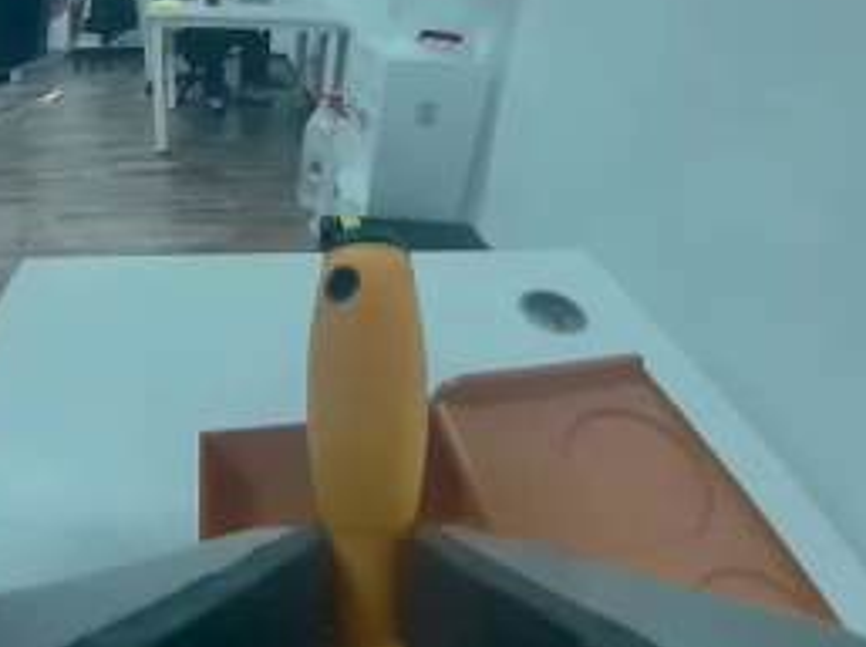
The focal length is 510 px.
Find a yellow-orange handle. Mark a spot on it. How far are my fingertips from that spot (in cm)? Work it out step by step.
Where the fingertips would meet: pixel (345, 509), depth ≈ 10.7 cm
Yellow-orange handle: pixel (368, 331), depth ≈ 10.8 cm
Ahead = object depth − fingertip depth = 10.8 − 10.7 = 0.1 cm
Right of the fingertips ≈ 0.5 cm
Down from the fingertips ≈ -4.0 cm
Straight-line distance = √(ahead² + right² + down²) = √(0.1² + 0.5² + (-4.0)²) = 4.0 cm
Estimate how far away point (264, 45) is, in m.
3.427
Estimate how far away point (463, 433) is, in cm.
24.4
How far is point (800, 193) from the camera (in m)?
0.520
